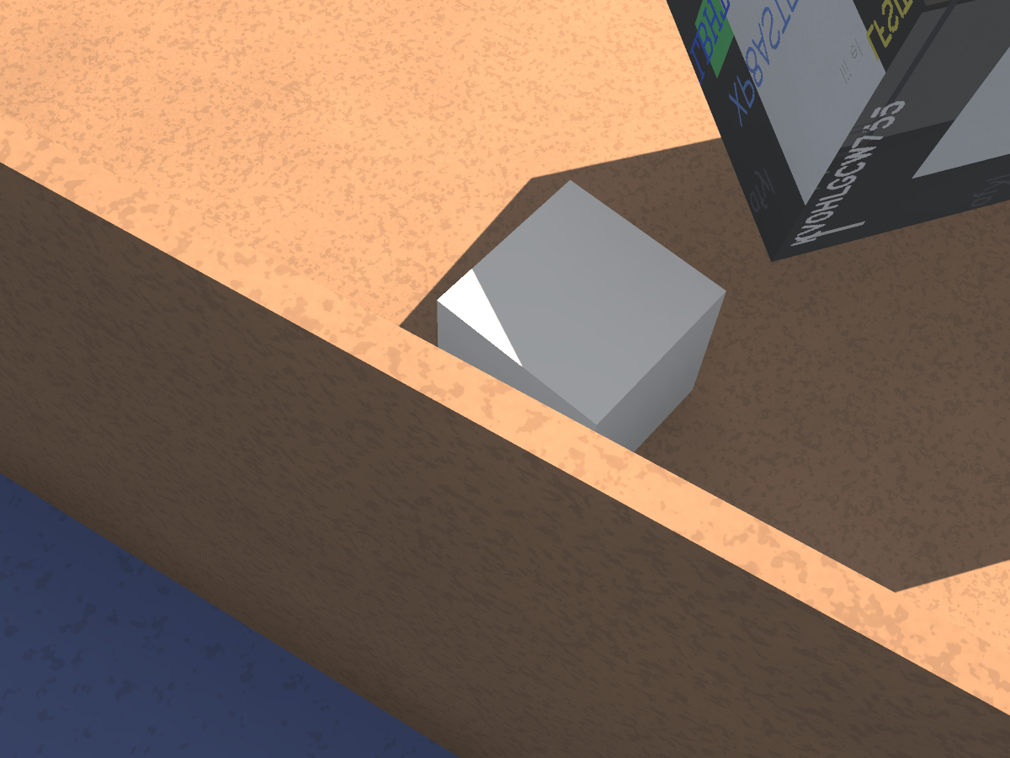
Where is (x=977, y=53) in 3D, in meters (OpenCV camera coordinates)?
(0.062, -0.043, 0.165)

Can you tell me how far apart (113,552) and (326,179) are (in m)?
0.087

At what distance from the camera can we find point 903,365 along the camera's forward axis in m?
0.244

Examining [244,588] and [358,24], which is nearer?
[244,588]

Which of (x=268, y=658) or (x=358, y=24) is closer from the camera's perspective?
(x=268, y=658)

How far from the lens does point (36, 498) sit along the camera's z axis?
22.7 cm

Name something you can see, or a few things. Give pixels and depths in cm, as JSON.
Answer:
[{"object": "cube", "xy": [585, 317], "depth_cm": 20.6}]

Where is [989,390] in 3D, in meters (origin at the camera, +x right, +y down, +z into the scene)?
(0.093, 0.002, 0.242)

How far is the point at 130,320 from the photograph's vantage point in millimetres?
128

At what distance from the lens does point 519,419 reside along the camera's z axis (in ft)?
0.337

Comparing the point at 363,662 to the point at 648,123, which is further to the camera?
the point at 648,123

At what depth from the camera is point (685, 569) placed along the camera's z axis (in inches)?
4.05

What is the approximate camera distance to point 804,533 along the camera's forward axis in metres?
0.226

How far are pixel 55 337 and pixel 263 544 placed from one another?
0.040 meters

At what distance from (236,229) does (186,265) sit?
148 mm

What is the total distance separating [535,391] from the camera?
0.669 ft

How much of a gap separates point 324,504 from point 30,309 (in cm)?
4.0

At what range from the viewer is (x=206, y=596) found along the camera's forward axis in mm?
216
